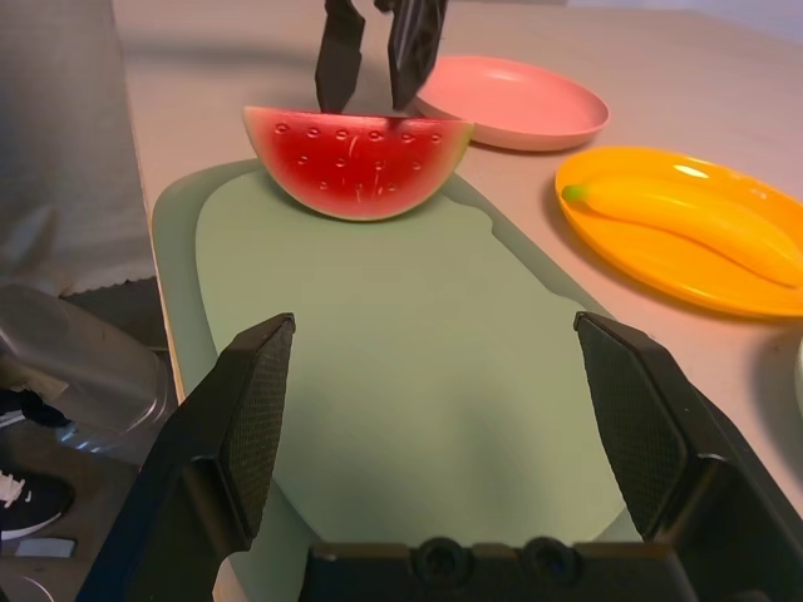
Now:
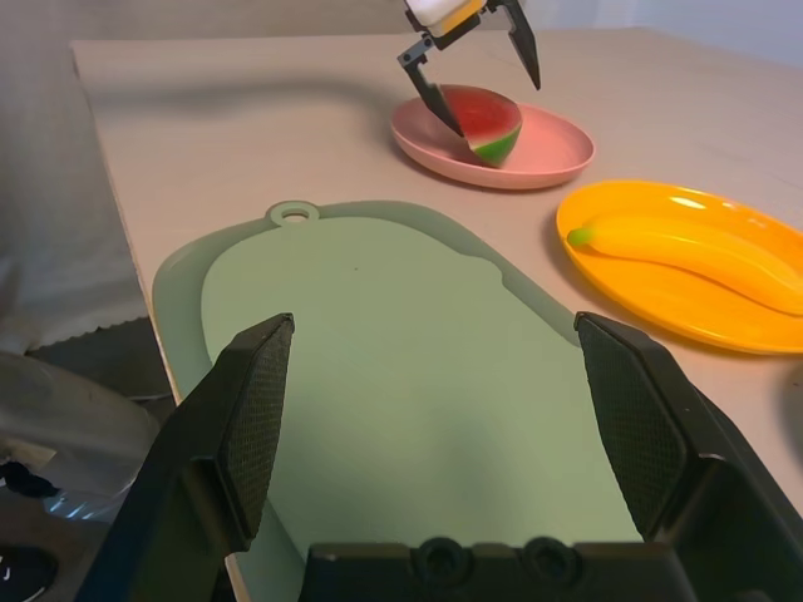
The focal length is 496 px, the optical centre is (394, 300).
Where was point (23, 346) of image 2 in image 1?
[57, 290]
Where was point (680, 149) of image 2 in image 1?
[701, 122]
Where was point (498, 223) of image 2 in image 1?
[498, 180]
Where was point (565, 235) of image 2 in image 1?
[560, 190]
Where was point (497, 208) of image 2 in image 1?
[499, 166]
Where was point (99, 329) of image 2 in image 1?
[127, 282]
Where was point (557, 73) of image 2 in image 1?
[586, 43]
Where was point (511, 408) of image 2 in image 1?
[480, 347]
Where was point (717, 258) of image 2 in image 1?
[717, 226]
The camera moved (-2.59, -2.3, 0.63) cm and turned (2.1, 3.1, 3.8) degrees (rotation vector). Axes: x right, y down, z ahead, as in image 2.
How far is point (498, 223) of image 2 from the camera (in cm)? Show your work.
Match in image 1: (498, 180)
Lens distortion: small
Corrected for the turn = (498, 180) rotated by (-2.1, -3.1, -3.8) degrees = (462, 194)
Disparity in x = 462 − 498 = -36 px
Pixels from centre = 462 − 394 = 68 px
Depth = (focal length × move right − pixels from centre × move ahead) ÷ disparity = (496 × (-2.59) − 68 × 0.63) ÷ (-36) = (-1284.64 − 42.84) ÷ (-36) = -1327.48 ÷ (-36) = 36.9 cm
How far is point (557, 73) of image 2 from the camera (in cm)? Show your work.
Match in image 1: (586, 43)
Lens distortion: small
Corrected for the turn = (586, 43) rotated by (-2.1, -3.1, -3.8) degrees = (537, 59)
Disparity in x = 537 − 557 = -20 px
Pixels from centre = 537 − 394 = 143 px
Depth = (focal length × move right − pixels from centre × move ahead) ÷ disparity = (496 × (-2.59) − 143 × 0.63) ÷ (-20) = (-1284.64 − 90.09) ÷ (-20) = -1374.73 ÷ (-20) = 68.7 cm
